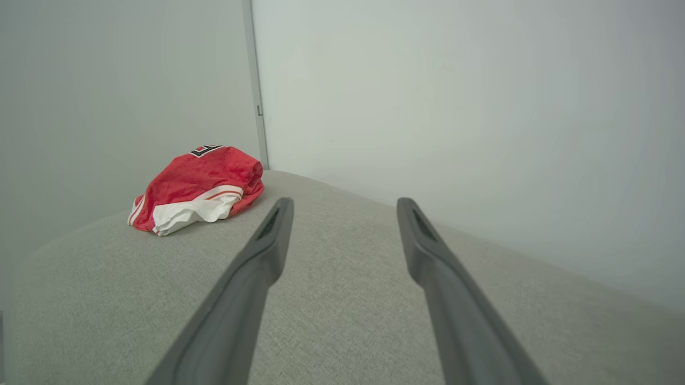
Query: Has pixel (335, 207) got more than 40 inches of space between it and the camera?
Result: No.
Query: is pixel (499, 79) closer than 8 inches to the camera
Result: No.
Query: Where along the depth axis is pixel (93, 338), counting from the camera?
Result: ~9.6 inches.
